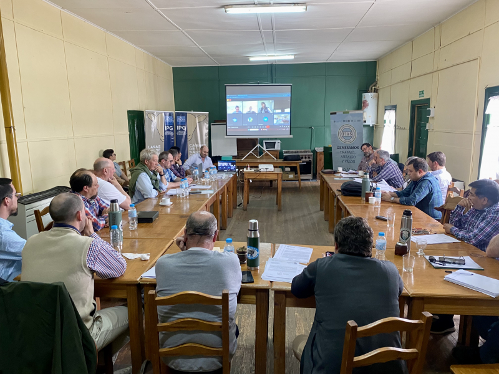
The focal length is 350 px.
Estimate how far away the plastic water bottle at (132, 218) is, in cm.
304.6
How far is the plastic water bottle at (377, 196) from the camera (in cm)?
390.4
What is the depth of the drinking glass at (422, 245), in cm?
250.4
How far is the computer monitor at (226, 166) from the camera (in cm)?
685.2
